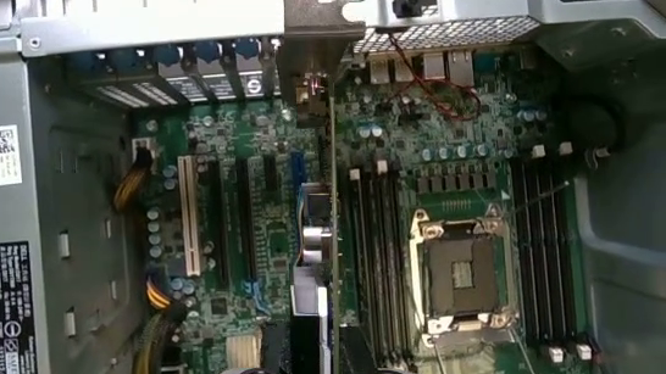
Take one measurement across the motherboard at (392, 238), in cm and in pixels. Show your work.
True size ~ 32.8 cm
Opposite edges: (140, 244), (578, 235)
Size in the image = sqrt((578 - 140)**2 + (244 - 235)**2) = 438 px
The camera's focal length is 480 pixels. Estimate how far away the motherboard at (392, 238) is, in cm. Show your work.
Distance = focal length * true size / size in the image = 480 * 32.8 / 438 = 35.9 cm
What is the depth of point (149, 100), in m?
0.323
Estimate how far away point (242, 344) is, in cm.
35.0
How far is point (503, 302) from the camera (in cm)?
35.6
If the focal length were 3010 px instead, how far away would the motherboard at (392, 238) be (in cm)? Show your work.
Distance = focal length * true size / size in the image = 3010 * 32.8 / 438 = 225.4 cm
